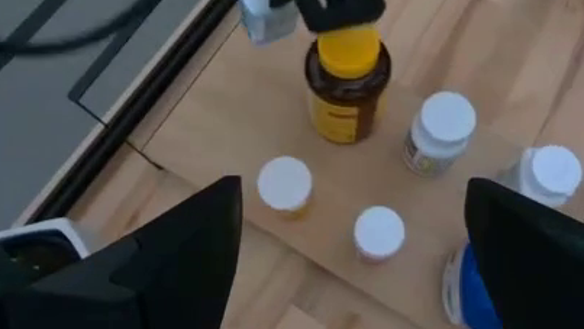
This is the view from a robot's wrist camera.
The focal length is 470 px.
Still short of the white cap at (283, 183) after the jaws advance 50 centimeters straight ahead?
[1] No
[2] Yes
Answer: 1
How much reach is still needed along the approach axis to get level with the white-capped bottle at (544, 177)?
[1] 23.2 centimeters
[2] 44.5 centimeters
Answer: 1
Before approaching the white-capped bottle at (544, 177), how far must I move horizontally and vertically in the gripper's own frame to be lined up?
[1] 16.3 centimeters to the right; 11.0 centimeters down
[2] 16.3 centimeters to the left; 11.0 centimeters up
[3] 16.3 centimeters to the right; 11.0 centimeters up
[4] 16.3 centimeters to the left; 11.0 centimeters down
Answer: 1
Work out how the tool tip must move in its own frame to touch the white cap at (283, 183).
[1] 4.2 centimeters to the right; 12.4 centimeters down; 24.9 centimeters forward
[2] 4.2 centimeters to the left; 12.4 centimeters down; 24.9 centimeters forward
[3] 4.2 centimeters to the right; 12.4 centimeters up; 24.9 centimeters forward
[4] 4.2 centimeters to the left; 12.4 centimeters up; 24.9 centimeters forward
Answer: 2
